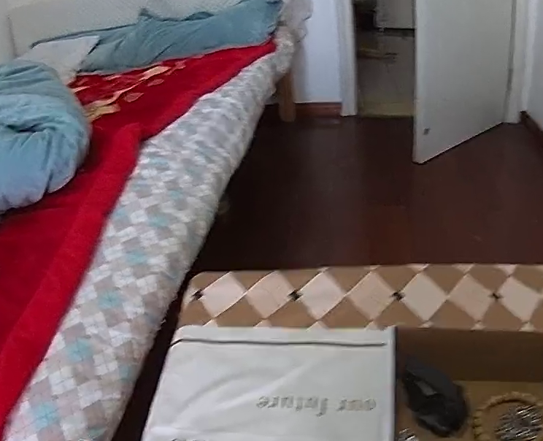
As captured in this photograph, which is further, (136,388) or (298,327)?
(136,388)

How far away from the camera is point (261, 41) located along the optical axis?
1.674 metres

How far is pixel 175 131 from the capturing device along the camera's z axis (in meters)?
0.962

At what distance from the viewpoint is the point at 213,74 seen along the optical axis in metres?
1.342

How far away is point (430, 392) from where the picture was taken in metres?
0.343

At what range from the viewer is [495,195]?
5.001 ft

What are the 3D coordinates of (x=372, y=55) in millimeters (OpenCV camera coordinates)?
(799, -1391, 3464)

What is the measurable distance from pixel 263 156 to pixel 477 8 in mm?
1155

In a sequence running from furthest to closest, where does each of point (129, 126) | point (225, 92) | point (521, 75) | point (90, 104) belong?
point (521, 75) → point (90, 104) → point (225, 92) → point (129, 126)

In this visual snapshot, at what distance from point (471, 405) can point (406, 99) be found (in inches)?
92.54

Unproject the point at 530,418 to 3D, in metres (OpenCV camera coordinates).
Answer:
(0.244, 0.173, 0.336)

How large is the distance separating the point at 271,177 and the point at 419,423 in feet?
4.844

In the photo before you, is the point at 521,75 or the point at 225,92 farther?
the point at 521,75

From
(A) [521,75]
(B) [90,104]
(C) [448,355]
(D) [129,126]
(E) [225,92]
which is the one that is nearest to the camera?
(C) [448,355]

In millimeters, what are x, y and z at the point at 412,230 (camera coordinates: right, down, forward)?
(450, 22, 1387)

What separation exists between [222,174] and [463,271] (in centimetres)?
53.4

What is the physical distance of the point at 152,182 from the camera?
0.781 metres

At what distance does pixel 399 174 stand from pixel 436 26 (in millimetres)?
610

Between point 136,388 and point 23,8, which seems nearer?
point 136,388

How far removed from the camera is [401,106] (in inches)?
92.23

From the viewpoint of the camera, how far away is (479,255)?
4.089 feet

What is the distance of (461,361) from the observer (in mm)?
380

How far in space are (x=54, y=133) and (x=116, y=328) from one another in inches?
15.54
